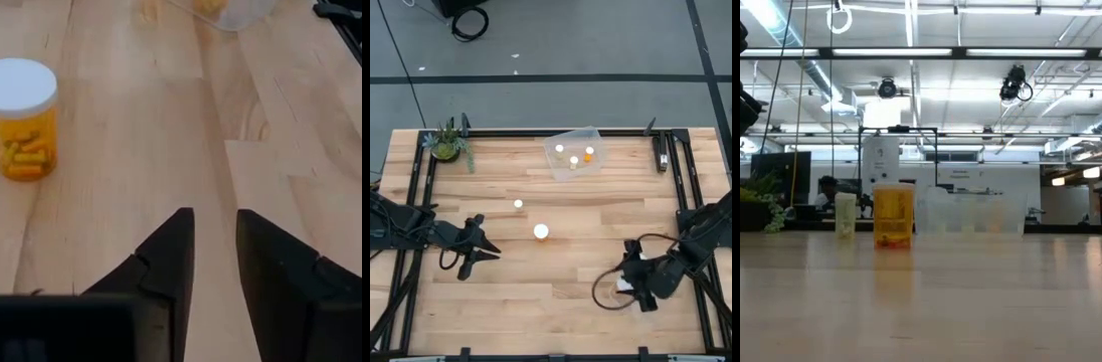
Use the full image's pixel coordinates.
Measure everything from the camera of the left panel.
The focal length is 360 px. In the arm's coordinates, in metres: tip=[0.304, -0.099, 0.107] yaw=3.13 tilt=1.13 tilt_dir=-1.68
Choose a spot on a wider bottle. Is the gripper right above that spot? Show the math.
Wider bottle: pixel (16, 118)
Where the gripper would land: (161, 351)
Error right in the picture ≈ -0.093 m
Error up in the picture ≈ 0.090 m
Picture right, in the arm's axes = (cos(yaw), sin(yaw)) = (cos(3.13), sin(3.13)) = (-1.000, 0.012)
Picture up, in the arm's axes = (-sin(yaw), cos(yaw)) = (-0.012, -1.000)
Move = error right × picture right + error up × picture up = -0.093 × (-1.000, 0.012) + 0.090 × (-0.012, -1.000) = (0.092, -0.091) m
New position = tip + move = (0.304, -0.099) + (0.092, -0.091) = (0.396, -0.190) m
Length of the move = √(0.092² + (-0.091)²) = 0.129 m
Lined up (within 0.02 m)? 0.129 ≥ 0.02, so no
